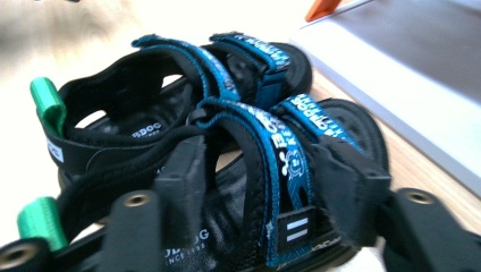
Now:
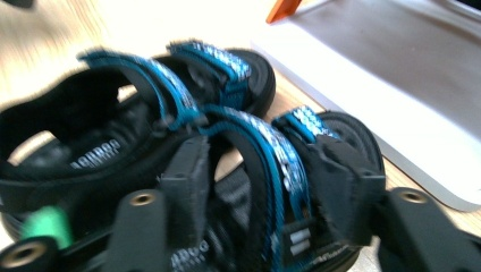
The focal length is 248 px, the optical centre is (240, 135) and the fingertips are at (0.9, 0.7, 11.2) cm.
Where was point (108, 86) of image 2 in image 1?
[155, 70]
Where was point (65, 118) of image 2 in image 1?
[116, 99]
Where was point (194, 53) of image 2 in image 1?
[236, 43]
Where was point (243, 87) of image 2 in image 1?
[281, 78]
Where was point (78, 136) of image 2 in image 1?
[126, 117]
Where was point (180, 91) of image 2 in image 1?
[223, 76]
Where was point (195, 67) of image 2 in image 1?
[236, 56]
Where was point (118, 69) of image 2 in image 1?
[166, 51]
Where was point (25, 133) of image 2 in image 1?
[86, 109]
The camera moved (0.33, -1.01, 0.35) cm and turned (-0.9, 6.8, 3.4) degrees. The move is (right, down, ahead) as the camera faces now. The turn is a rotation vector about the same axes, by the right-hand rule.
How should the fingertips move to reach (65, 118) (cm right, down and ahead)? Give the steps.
Same point in image 1: (116, 99)
Lens distortion: small
With the camera's turn undone = (116, 99) rotated by (0.9, -6.8, -3.4) degrees = (74, 101)
Shift in y = 101 - 118 = -17 px
Pixels from centre = 101 - 135 = -34 px
Depth = (focal length * move down - pixels from centre * move ahead) / shift = (248 * (-1.01) - (-34) * 0.35) / (-17) = (-250.48 - (-11.9)) / (-17) = -238.58 / (-17) = 14.0 cm
Right of the camera = (x - centre x) * depth / focal length = (65 - 240) * 14.0 / 248 = -9.9 cm
Down from the camera = (y - centre y) * depth / focal length = (118 - 135) * 14.0 / 248 = -1.0 cm
From the fingertips = (right, down, depth) - fingertips = (-9.9, -1.0, 14.0) - (0.9, 0.7, 11.2) = (-10.8, -1.7, 2.8) cm
Between the fingers? no
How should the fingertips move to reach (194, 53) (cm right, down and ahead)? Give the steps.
Same point in image 1: (236, 43)
Lens distortion: small
With the camera's turn undone = (236, 43) rotated by (0.9, -6.8, -3.4) degrees = (201, 39)
Shift in y = 39 - 53 = -14 px
Pixels from centre = 39 - 135 = -96 px
Depth = (focal length * move down - pixels from centre * move ahead) / shift = (248 * (-1.01) - (-96) * 0.35) / (-14) = (-250.48 - (-33.6)) / (-14) = -216.88 / (-14) = 15.5 cm
Right of the camera = (x - centre x) * depth / focal length = (194 - 240) * 15.5 / 248 = -2.9 cm
Down from the camera = (y - centre y) * depth / focal length = (53 - 135) * 15.5 / 248 = -5.1 cm
From the fingertips = (right, down, depth) - fingertips = (-2.9, -5.1, 15.5) - (0.9, 0.7, 11.2) = (-3.8, -5.8, 4.3) cm
Between the fingers? no
